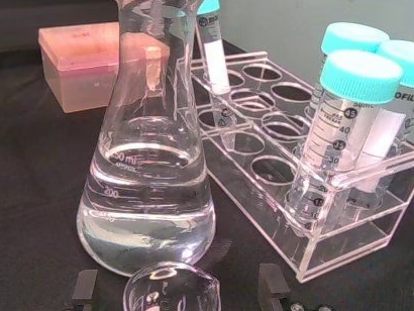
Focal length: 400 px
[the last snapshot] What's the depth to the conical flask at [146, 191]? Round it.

about 20 cm

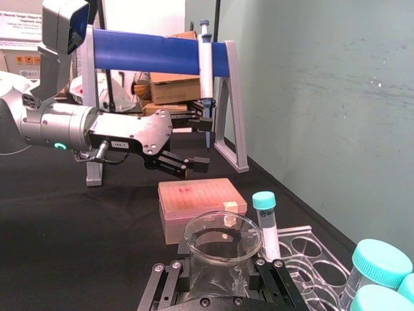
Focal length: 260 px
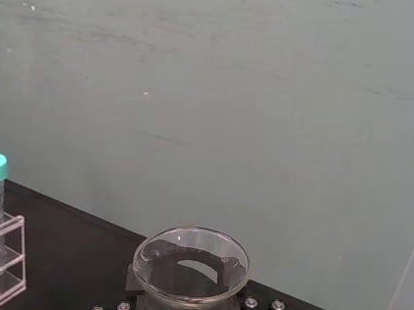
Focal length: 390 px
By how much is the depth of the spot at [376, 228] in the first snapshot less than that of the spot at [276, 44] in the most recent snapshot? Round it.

40 cm

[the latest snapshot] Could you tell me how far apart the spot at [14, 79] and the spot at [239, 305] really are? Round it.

about 96 cm

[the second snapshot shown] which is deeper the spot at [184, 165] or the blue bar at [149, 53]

the blue bar at [149, 53]

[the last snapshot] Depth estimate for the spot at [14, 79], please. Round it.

about 93 cm

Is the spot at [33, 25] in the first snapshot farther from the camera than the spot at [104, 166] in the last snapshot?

no

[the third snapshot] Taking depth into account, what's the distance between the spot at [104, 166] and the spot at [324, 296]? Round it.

about 55 cm

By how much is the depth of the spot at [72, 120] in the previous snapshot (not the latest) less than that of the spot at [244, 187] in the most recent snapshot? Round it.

49 cm

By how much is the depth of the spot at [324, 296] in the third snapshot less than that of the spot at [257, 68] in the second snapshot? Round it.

46 cm

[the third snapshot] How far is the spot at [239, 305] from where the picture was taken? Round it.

about 14 cm

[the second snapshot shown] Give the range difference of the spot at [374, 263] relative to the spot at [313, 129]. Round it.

about -76 cm

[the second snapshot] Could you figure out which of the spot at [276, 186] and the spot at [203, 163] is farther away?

the spot at [276, 186]

